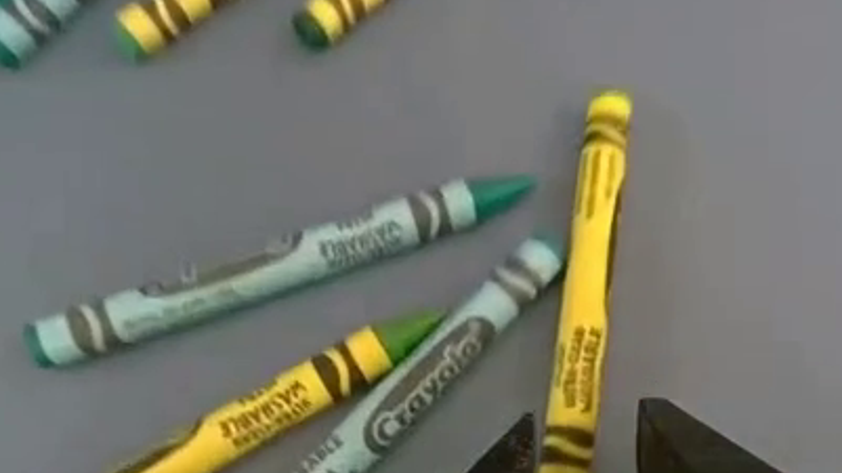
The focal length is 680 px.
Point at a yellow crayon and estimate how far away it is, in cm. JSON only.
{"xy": [339, 371], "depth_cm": 11.5}
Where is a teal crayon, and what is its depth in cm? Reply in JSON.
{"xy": [324, 251], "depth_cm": 12.3}
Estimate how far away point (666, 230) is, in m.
0.13
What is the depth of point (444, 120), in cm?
13.7
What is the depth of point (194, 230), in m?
0.13
